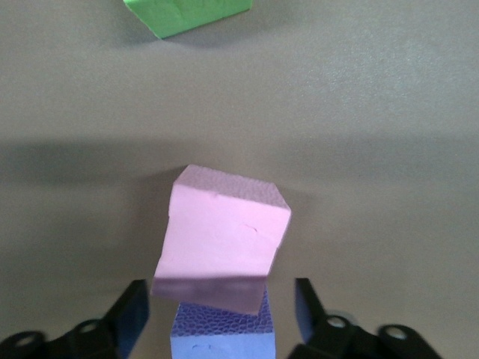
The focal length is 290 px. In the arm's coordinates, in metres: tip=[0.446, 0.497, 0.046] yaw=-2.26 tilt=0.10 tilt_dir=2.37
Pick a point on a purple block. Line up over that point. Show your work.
Purple block: at (221, 332)
Where the gripper would land: (222, 286)
Error right in the picture ≈ 0.001 m
Error up in the picture ≈ -0.009 m
Picture right, in the arm's axes = (cos(yaw), sin(yaw)) = (cos(-2.26), sin(-2.26)) = (-0.636, -0.772)
Picture up, in the arm's axes = (-sin(yaw), cos(yaw)) = (0.772, -0.636)
Move = error right × picture right + error up × picture up = 0.001 × (-0.636, -0.772) + (-0.009) × (0.772, -0.636) = (-0.008, 0.005) m
New position = tip + move = (0.446, 0.497) + (-0.008, 0.005) = (0.438, 0.502) m
Distance to move = √((-0.008)² + 0.005²) = 0.009 m
Already lined up (within 0.02 m)? 0.009 < 0.02, so yes
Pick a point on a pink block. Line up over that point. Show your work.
Pink block: at (223, 238)
Where the gripper would land: (222, 286)
Error right in the picture ≈ 0.003 m
Error up in the picture ≈ 0.039 m
Picture right, in the arm's axes = (cos(yaw), sin(yaw)) = (cos(-2.26), sin(-2.26)) = (-0.636, -0.772)
Picture up, in the arm's axes = (-sin(yaw), cos(yaw)) = (0.772, -0.636)
Move = error right × picture right + error up × picture up = 0.003 × (-0.636, -0.772) + 0.039 × (0.772, -0.636) = (0.028, -0.027) m
New position = tip + move = (0.446, 0.497) + (0.028, -0.027) = (0.474, 0.470) m
Distance to move = √(0.028² + (-0.027)²) = 0.039 m
Already lined up (within 0.02 m)? 0.039 ≥ 0.02, so no
